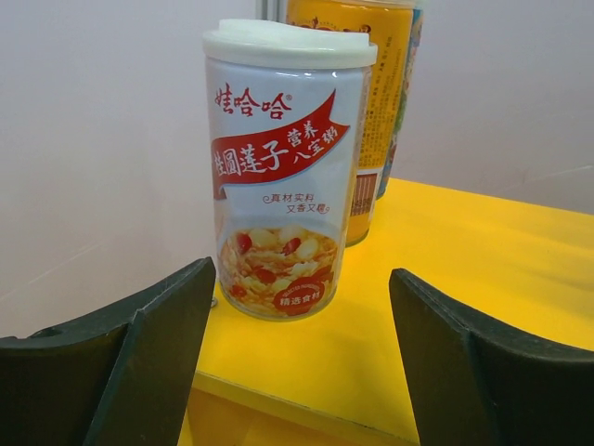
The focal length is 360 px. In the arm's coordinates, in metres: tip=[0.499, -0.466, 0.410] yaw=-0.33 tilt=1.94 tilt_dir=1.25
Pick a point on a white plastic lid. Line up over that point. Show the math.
White plastic lid: pixel (246, 42)
Going straight down, the gripper lands at: (300, 271)
Offset right in the image ≈ -0.021 m
Offset up in the image ≈ 0.008 m
Image right, in the arm's axes = (cos(yaw), sin(yaw)) = (cos(-0.33), sin(-0.33)) = (0.946, -0.324)
Image up, in the arm's axes = (-sin(yaw), cos(yaw)) = (0.324, 0.946)
Move = offset right · image right + offset up · image up = -0.021 · (0.946, -0.324) + 0.008 · (0.324, 0.946) = (-0.017, 0.014) m
Target = tip + move = (0.499, -0.466) + (-0.017, 0.014) = (0.482, -0.452) m
Length of the move = √((-0.017)² + 0.014²) = 0.022 m
Lined up before the move (within 0.02 m)? 0.022 ≥ 0.02, so no
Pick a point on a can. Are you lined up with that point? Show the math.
Can: pixel (288, 87)
Going straight down, the gripper lands at: (300, 271)
Offset right in the image ≈ -0.007 m
Offset up in the image ≈ 0.003 m
Image right, in the arm's axes = (cos(yaw), sin(yaw)) = (cos(-0.33), sin(-0.33)) = (0.946, -0.324)
Image up, in the arm's axes = (-sin(yaw), cos(yaw)) = (0.324, 0.946)
Move = offset right · image right + offset up · image up = -0.007 · (0.946, -0.324) + 0.003 · (0.324, 0.946) = (-0.006, 0.005) m
Target = tip + move = (0.499, -0.466) + (-0.006, 0.005) = (0.493, -0.461) m
Length of the move = √((-0.006)² + 0.005²) = 0.008 m
Lined up (within 0.02 m)? 0.008 < 0.02, so yes
